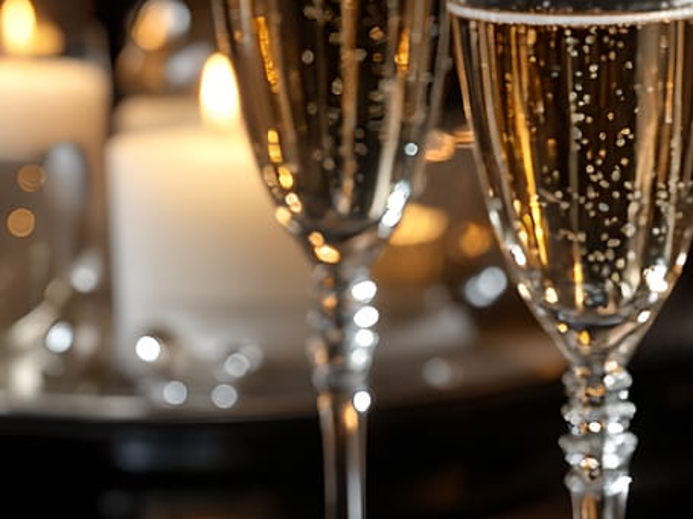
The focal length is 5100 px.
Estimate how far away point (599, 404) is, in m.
0.991
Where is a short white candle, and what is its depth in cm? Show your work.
Location: (201, 236)
Edges: (209, 58), (232, 349)
Size in the image = √((232 - 209)² + (349 - 58)²) = 292 px
Actual size ≈ 7.2 cm
Distance from the camera = focal length · actual size / size in the image = 5100 · 7.2 / 292 = 125.8 cm
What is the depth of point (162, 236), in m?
1.264
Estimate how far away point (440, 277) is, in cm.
128.0
